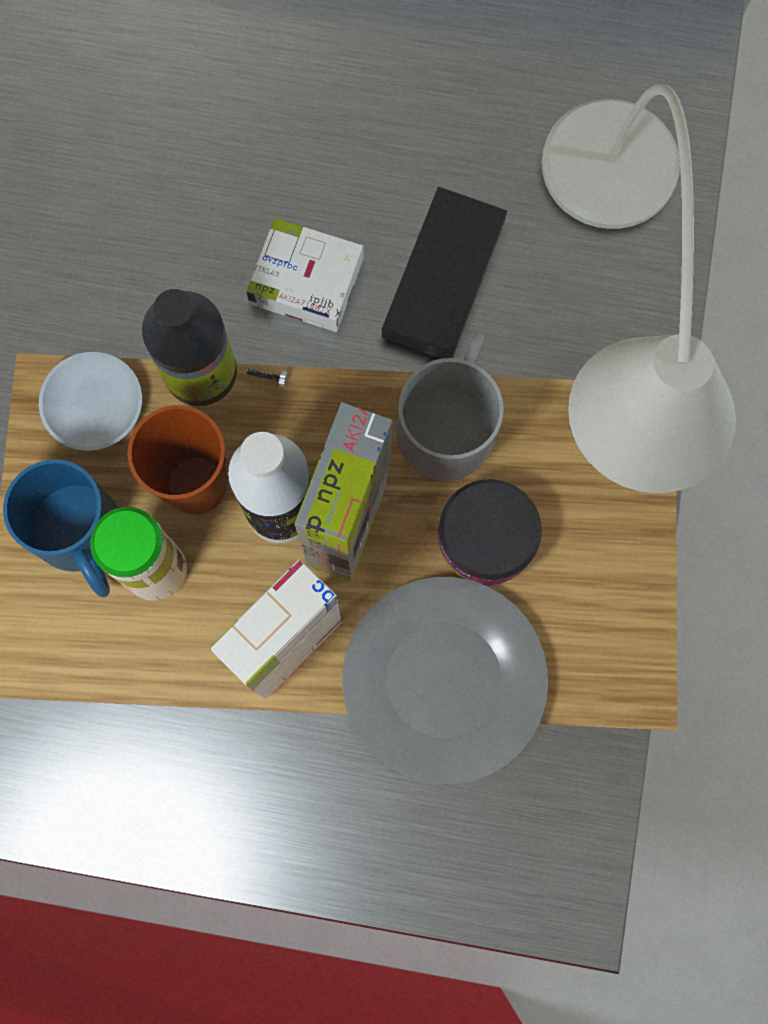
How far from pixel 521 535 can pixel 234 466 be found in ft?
0.82

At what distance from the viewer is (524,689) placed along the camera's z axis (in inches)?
39.23

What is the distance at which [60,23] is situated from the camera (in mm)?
1130

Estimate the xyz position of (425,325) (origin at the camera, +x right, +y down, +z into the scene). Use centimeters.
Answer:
(3.6, -16.1, 104.7)

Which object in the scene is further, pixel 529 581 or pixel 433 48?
pixel 433 48

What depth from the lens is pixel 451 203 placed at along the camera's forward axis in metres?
1.07

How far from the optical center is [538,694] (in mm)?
993

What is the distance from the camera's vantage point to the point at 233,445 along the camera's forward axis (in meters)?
1.05

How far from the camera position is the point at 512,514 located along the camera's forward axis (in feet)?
3.29

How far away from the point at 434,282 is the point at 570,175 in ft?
0.53

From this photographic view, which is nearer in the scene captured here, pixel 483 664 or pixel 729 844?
pixel 483 664

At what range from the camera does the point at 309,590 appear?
0.85m

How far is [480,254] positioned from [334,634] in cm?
35.3

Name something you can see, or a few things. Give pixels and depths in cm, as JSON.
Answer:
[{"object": "bottle", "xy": [190, 347], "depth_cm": 94.1}, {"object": "can", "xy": [138, 553], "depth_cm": 89.1}]

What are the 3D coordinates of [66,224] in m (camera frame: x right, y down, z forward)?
(-0.284, -0.257, 1.088)

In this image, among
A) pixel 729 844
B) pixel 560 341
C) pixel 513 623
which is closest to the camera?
pixel 513 623

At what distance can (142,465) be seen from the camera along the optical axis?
95.8 centimetres

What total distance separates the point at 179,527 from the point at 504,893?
0.40 m
